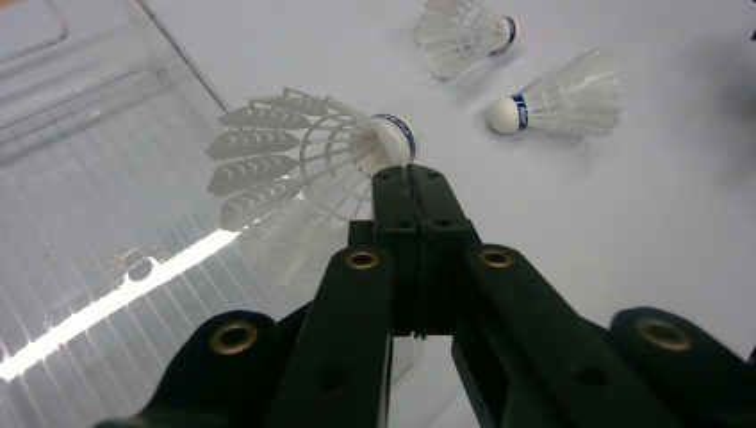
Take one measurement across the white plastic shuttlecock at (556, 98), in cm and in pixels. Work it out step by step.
Real size ~ 4.6 cm
Opposite edges: (544, 77), (575, 133)
Size in the image = sqrt((575 - 544)**2 + (133 - 77)**2) = 64 px
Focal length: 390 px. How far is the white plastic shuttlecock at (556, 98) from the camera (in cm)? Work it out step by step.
Distance = focal length * real size / size in the image = 390 * 4.6 / 64 = 28.0 cm
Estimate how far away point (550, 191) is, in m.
0.278
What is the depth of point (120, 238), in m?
0.218
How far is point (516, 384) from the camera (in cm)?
5.7
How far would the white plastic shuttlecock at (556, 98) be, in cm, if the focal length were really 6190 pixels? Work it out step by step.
Distance = focal length * real size / size in the image = 6190 * 4.6 / 64 = 444.9 cm
